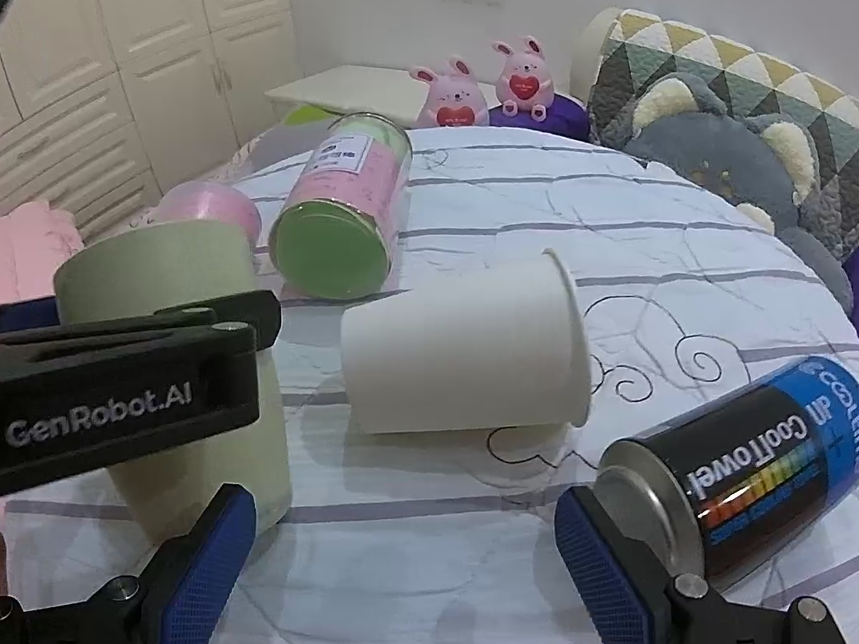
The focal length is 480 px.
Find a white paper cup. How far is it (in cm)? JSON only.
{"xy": [489, 347], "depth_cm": 16.4}
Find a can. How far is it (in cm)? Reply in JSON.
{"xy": [728, 479], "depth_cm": 11.1}
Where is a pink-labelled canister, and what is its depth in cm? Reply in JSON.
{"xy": [336, 230], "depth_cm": 23.0}
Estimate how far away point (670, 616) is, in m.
0.067
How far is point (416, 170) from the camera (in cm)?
36.0
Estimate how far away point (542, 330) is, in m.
0.158
